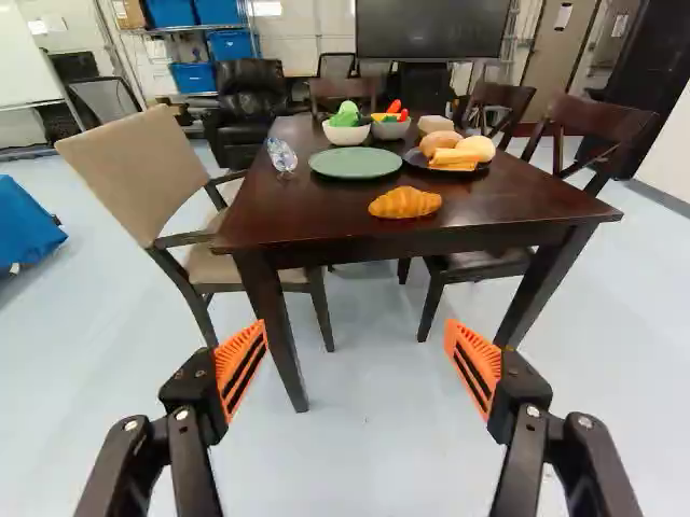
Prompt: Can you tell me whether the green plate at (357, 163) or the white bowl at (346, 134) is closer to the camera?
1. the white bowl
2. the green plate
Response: 2

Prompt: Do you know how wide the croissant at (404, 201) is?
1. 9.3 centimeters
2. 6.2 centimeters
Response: 2

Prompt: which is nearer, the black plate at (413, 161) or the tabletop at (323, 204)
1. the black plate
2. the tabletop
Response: 2

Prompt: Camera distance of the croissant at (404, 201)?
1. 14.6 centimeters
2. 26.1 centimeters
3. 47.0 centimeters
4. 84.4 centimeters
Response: 3

